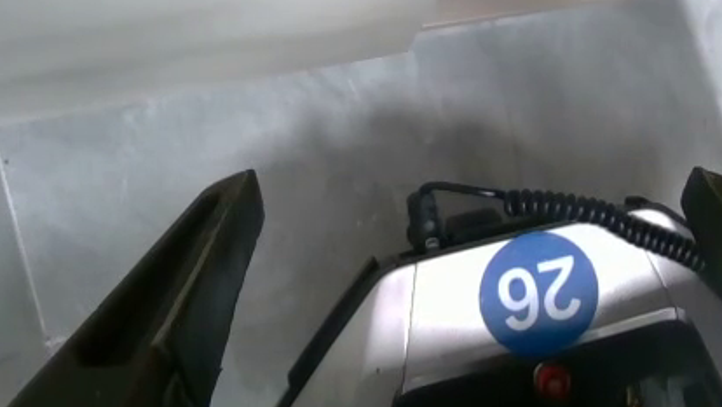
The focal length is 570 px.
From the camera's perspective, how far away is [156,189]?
63.5 cm

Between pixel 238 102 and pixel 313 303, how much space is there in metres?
0.23

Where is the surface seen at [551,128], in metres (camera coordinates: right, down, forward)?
(0.227, -0.088, 0.656)

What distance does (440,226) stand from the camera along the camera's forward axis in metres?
0.46

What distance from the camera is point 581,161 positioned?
26.06 inches

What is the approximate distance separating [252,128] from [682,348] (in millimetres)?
473

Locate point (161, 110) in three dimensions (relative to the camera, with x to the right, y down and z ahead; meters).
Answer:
(-0.204, -0.095, 0.628)

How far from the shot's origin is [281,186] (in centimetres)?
64.2

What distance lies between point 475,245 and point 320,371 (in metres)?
0.15

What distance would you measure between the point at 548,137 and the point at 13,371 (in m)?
0.62

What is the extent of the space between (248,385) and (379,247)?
21.3 cm

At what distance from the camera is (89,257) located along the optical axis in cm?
63.8

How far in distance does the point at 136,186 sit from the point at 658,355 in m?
0.54

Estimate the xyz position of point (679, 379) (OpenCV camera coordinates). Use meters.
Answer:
(0.274, 0.152, 0.456)

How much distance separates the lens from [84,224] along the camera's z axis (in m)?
0.64

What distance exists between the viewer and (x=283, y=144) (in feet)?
2.09

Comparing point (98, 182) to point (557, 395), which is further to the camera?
point (98, 182)

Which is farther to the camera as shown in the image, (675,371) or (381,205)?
(381,205)

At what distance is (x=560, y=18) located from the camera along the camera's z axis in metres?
0.65

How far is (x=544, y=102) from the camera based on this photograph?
0.65 meters

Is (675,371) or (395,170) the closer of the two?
(675,371)
